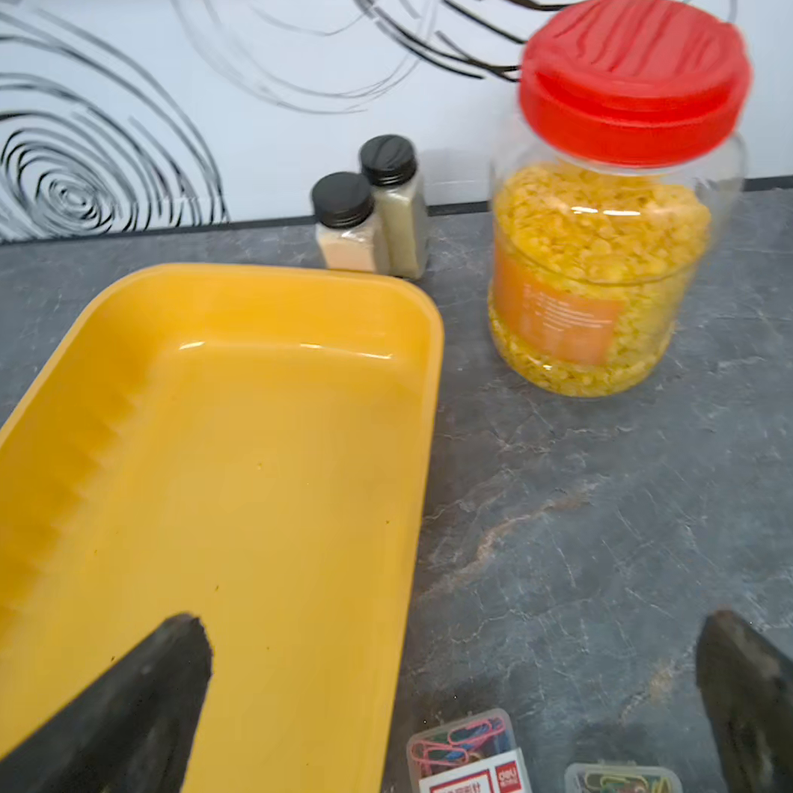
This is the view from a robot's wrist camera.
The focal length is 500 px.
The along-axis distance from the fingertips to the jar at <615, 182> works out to 0.194 metres.
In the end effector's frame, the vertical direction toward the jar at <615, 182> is up.
